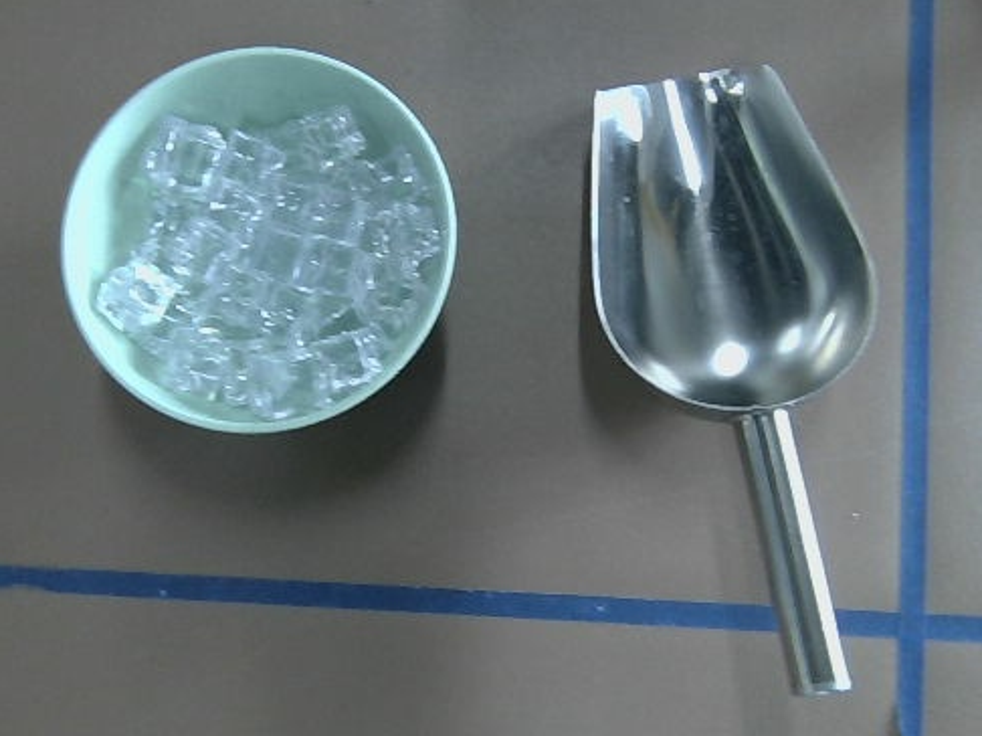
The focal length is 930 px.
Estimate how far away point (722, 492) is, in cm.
36.5
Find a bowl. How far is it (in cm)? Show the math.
Pixel: (245, 87)
Edge pixels: (63, 239), (455, 239)
Apparent span = 455 - 63 = 392 px
Actual span ≈ 13.7 cm
Distance = focal length × actual span / apparent span = 930 × 13.7 / 392 = 32.5 cm
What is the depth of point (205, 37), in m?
0.390
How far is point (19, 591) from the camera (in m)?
0.367
